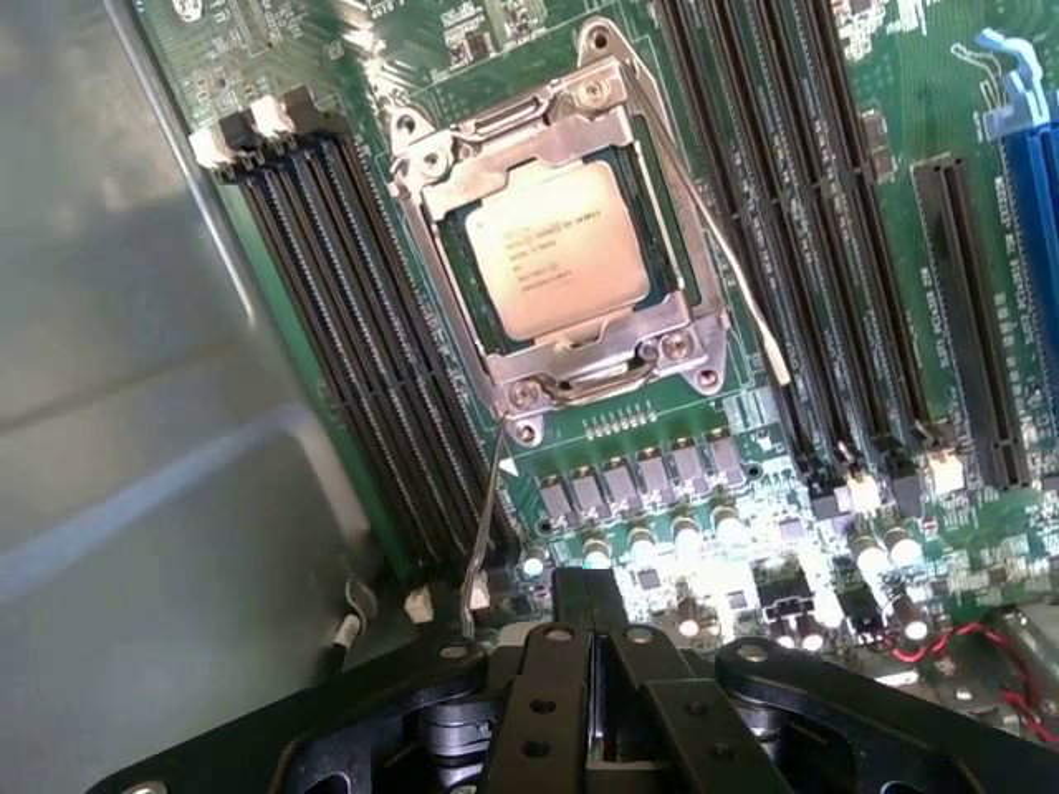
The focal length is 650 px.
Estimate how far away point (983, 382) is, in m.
0.167
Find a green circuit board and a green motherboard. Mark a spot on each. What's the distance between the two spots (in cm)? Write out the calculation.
Green circuit board: at (450, 58), depth ≈ 17.2 cm
Green motherboard: at (881, 463), depth ≈ 17.4 cm
Gap in the image plane ≈ 15.8 cm
Depth gap = 17.4 − 17.2 = 0.2 cm
Distance = √(gap in the image plane² + depth gap²) = √(15.8² + 0.2²) = 15.8 cm
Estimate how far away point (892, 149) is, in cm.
16.1
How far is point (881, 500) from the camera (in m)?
0.186
